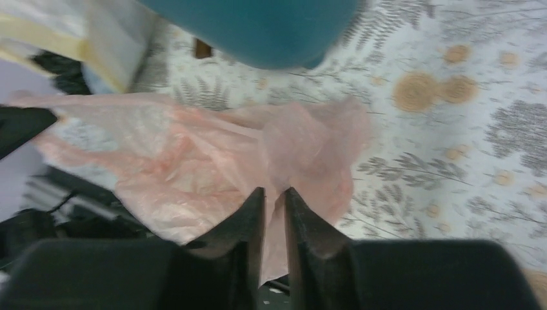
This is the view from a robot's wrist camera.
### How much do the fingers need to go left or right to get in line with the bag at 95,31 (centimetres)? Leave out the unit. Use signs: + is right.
-23.7

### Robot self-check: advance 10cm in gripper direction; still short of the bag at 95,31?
Yes.

